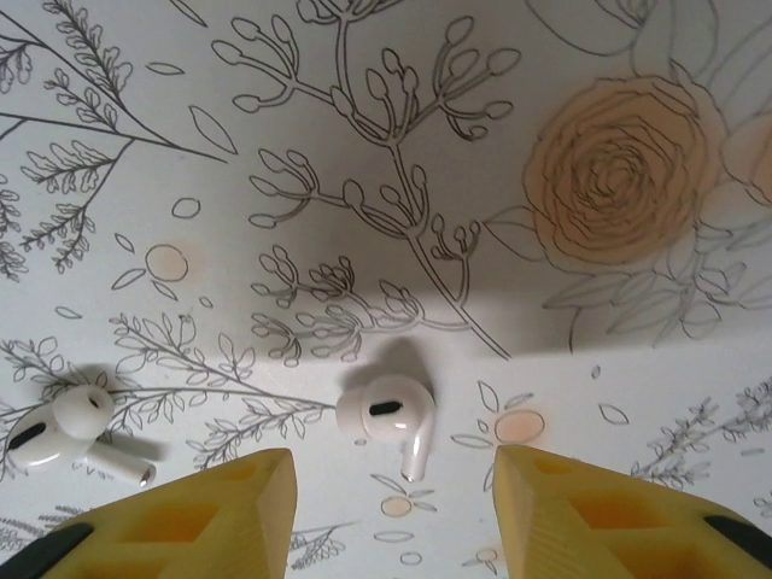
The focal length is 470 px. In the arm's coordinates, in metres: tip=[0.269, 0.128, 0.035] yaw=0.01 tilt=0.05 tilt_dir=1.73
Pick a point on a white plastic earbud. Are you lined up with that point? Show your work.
White plastic earbud: at (392, 409)
Where the gripper would land: (394, 420)
Offset right in the picture ≈ 0.000 m
Offset up in the picture ≈ 0.002 m
Picture right, in the arm's axes = (cos(yaw), sin(yaw)) = (cos(0.01), sin(0.01)) = (1.000, 0.010)
Picture up, in the arm's axes = (-sin(yaw), cos(yaw)) = (-0.010, 1.000)
Move = offset right × picture right + offset up × picture up = 0.000 × (1.000, 0.010) + 0.002 × (-0.010, 1.000) = (0.000, 0.002) m
New position = tip + move = (0.269, 0.128) + (0.000, 0.002) = (0.269, 0.130) m
Distance to move = √(0.000² + 0.002²) = 0.002 m
Lined up (within 0.02 m)? 0.002 < 0.02, so yes
